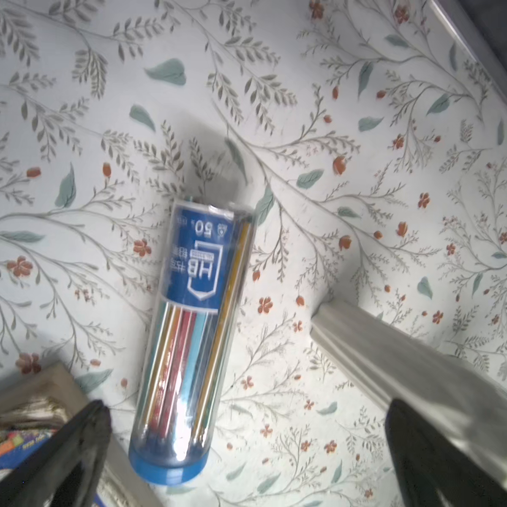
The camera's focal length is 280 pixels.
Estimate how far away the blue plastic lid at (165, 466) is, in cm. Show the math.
True span ≈ 5.3 cm
Opposite edges: (131, 463), (201, 470)
Span in the image = √((201 - 131)² + (470 - 463)²) = 70 px
Depth = focal length × true span / span in the image = 280 × 5.3 / 70 = 21.2 cm
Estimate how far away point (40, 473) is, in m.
0.07
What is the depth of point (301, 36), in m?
0.25
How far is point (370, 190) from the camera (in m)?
0.30
